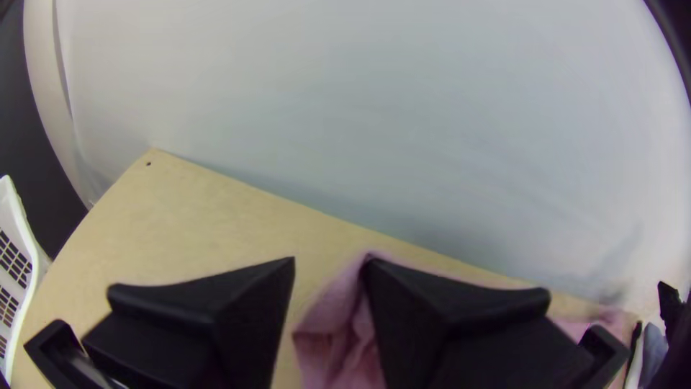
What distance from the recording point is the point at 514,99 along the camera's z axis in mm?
136

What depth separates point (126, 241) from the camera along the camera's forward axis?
178 millimetres

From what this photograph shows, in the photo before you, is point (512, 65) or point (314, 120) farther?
point (314, 120)

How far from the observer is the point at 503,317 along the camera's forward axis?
37mm

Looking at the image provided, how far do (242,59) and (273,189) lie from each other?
140 millimetres

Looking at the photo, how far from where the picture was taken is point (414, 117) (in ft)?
0.571

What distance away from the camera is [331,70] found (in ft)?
0.539

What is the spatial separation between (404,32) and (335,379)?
0.243 metres

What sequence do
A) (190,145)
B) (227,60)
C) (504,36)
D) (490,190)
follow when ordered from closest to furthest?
(504,36)
(227,60)
(490,190)
(190,145)

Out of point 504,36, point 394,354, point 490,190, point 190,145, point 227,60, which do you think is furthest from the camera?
point 190,145

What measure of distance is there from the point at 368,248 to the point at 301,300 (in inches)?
3.11

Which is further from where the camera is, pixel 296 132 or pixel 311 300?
pixel 296 132

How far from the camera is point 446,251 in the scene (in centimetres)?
26.3

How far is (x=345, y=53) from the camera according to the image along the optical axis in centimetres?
15.3

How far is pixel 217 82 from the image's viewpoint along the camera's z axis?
0.621ft

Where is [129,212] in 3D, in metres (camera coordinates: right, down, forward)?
(-0.209, 0.013, 0.199)

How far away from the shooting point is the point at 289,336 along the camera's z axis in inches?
6.29

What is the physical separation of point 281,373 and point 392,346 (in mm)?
115

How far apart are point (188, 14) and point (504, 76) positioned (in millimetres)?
256

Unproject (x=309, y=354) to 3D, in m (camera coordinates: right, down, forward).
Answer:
(-0.013, 0.111, 0.153)

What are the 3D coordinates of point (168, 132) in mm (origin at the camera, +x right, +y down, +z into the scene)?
(-190, -80, 244)

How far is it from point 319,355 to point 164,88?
0.947ft

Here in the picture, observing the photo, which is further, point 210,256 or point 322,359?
point 210,256
